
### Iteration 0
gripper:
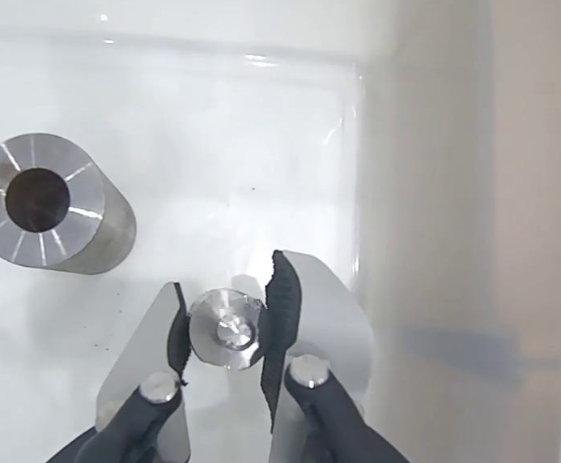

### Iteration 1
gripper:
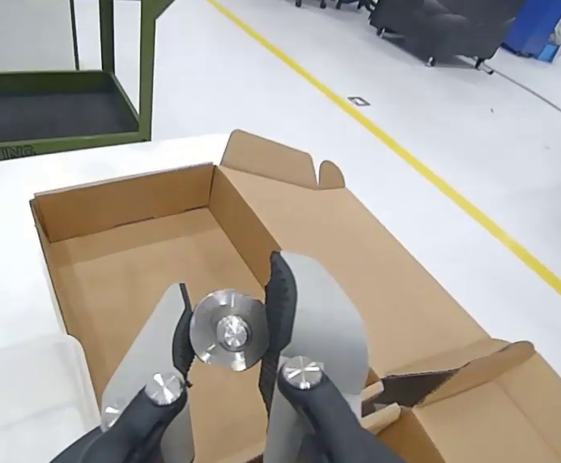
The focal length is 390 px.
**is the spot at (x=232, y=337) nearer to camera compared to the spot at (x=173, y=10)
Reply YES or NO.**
YES

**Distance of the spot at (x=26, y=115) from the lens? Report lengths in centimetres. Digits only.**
91.5

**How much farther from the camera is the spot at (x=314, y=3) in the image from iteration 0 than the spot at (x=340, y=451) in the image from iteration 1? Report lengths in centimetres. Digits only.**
7.9

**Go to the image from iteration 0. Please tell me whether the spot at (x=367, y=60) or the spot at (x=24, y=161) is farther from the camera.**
spot at (x=367, y=60)

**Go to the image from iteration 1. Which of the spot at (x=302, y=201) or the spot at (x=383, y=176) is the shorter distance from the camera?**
spot at (x=302, y=201)

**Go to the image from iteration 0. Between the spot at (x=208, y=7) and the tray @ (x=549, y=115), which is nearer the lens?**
tray @ (x=549, y=115)

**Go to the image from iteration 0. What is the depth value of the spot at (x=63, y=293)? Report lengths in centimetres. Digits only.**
14.7

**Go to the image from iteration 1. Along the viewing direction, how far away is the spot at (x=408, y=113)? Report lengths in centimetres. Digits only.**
265.0

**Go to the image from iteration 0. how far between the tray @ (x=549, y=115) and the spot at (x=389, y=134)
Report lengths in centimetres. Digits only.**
8.0

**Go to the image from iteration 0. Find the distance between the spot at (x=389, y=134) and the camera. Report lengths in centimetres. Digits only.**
16.5

